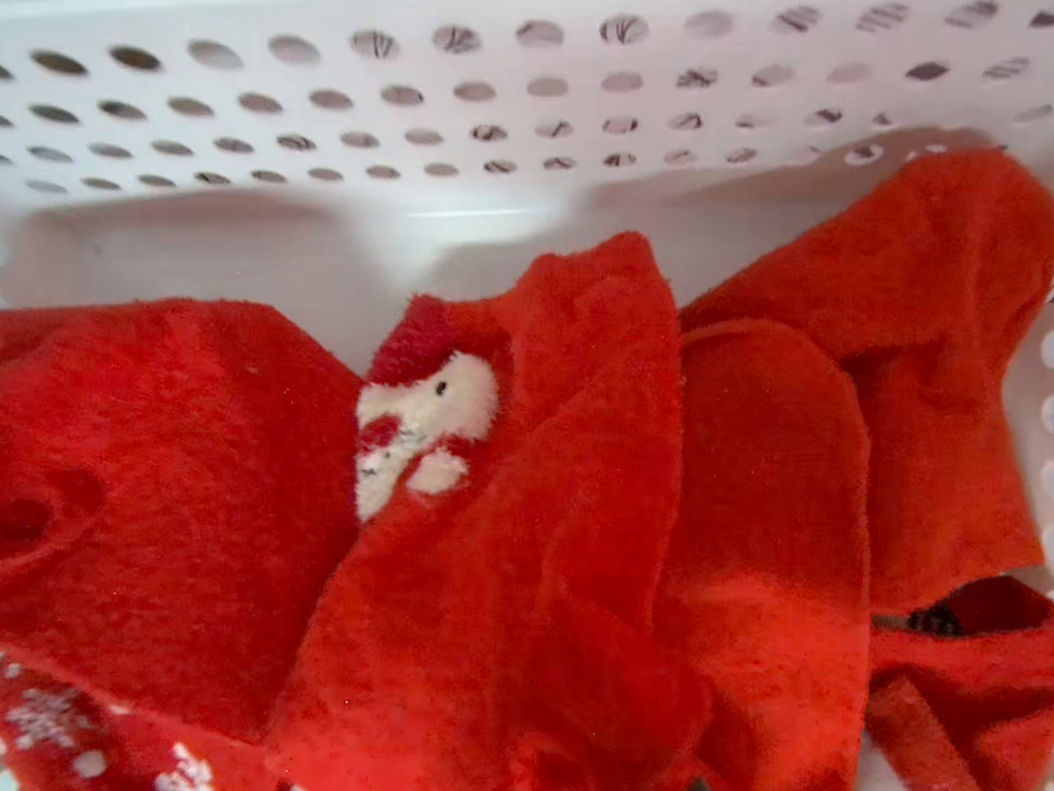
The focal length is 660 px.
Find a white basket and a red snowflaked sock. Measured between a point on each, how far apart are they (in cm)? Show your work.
White basket: pixel (847, 50), depth ≈ 12.1 cm
Red snowflaked sock: pixel (912, 281), depth ≈ 13.3 cm
Difference across the image ≈ 4.1 cm
Depth difference = 13.3 − 12.1 = 1.2 cm
Total distance = √(difference across the image² + depth difference²) = √(4.1² + 1.2²) = 4.3 cm
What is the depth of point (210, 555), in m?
0.128
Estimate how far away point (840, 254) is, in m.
0.139
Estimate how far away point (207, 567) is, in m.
0.127
